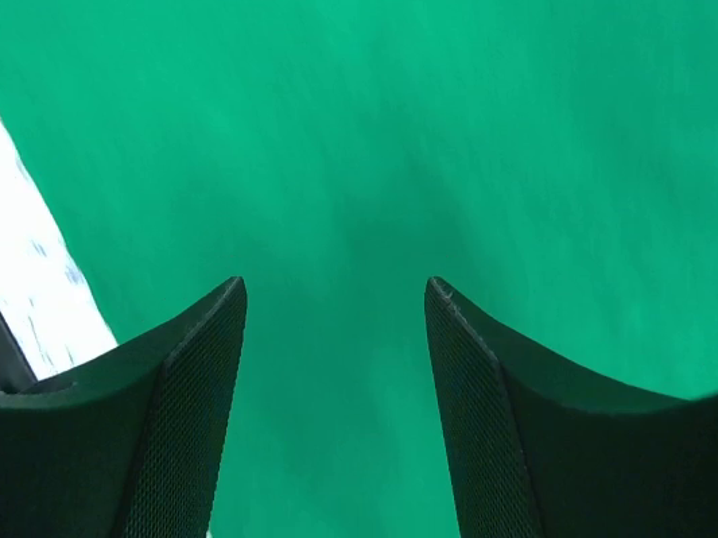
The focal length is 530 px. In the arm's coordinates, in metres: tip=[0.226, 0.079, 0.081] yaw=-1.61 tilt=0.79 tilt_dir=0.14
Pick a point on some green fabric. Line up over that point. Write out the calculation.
Green fabric: pixel (352, 93)
Where the gripper would land: (365, 251)
Gap right in the image ≈ -0.006 m
Gap up in the image ≈ 0.064 m
Image right, in the arm's axes = (cos(yaw), sin(yaw)) = (cos(-1.61), sin(-1.61)) = (-0.039, -0.999)
Image up, in the arm's axes = (-sin(yaw), cos(yaw)) = (0.999, -0.039)
Move = gap right × image right + gap up × image up = -0.006 × (-0.039, -0.999) + 0.064 × (0.999, -0.039) = (0.064, 0.003) m
Goal = tip + move = (0.226, 0.079) + (0.064, 0.003) = (0.290, 0.082) m
Length of the move = √(0.064² + 0.003²) = 0.064 m
Lined up to begin with (within 0.02 m)? 0.064 ≥ 0.02, so no
